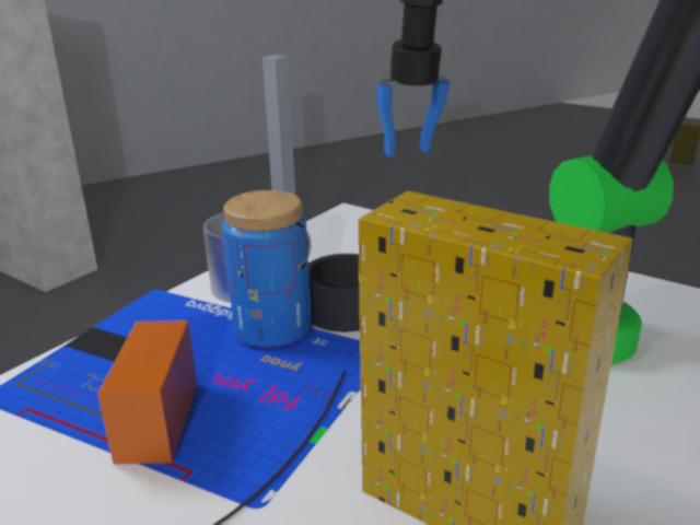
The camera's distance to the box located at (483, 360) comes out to 39.6 cm.
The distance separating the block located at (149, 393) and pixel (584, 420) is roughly 30.6 cm.
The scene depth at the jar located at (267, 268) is 63.9 cm.
